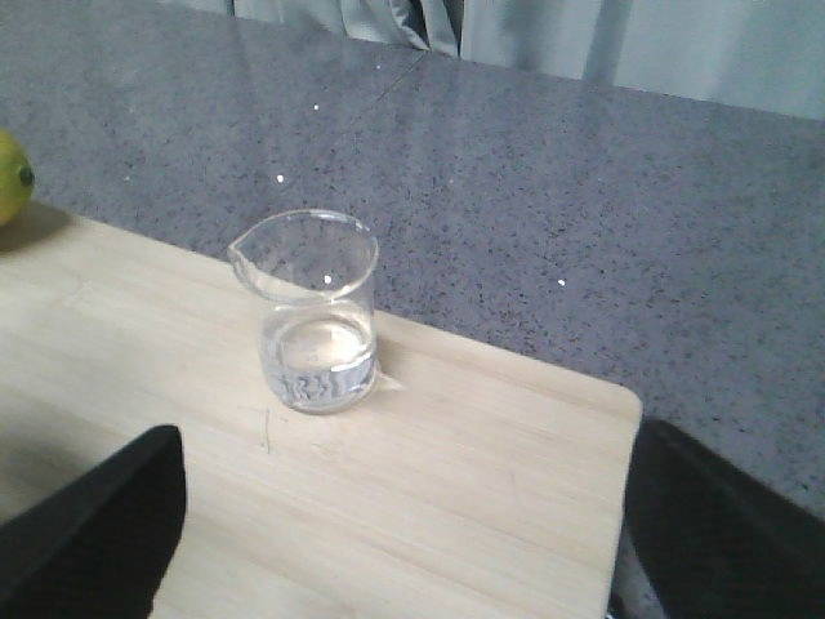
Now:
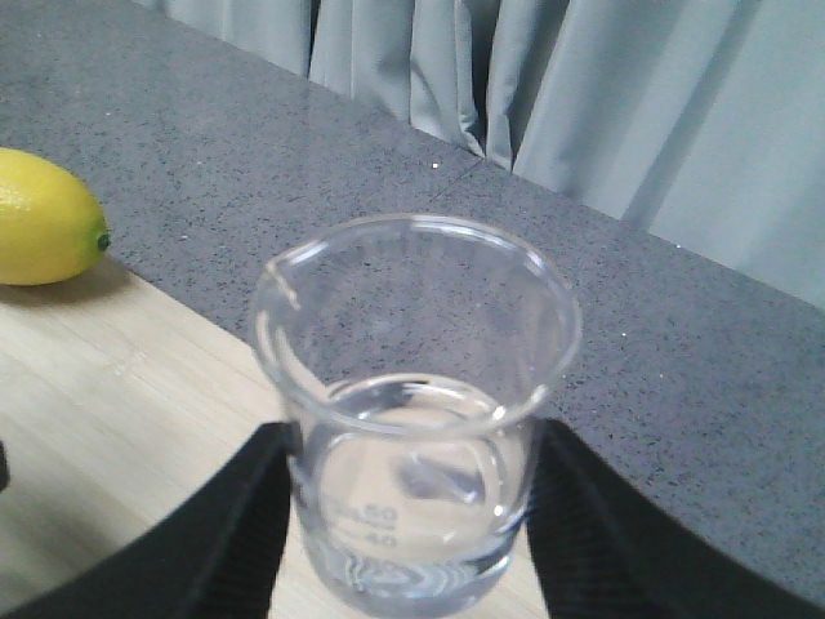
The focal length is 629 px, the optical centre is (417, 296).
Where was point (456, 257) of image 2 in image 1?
moved
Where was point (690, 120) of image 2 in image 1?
out of view
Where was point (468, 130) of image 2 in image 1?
[405, 24]
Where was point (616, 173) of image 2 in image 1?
[567, 30]
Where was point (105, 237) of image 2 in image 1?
[27, 171]
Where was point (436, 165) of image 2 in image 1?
[379, 66]
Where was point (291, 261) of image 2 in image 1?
moved
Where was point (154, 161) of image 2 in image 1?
[85, 117]
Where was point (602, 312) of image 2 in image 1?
[574, 164]
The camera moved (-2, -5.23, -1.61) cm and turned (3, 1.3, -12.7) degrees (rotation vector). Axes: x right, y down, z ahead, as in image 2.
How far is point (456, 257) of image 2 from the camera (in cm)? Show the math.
In image 1: it moved, so can't triangulate
Depth ≈ 11.2 cm
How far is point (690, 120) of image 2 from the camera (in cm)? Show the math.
In image 1: out of view, so can't triangulate
Depth ≈ 51.0 cm
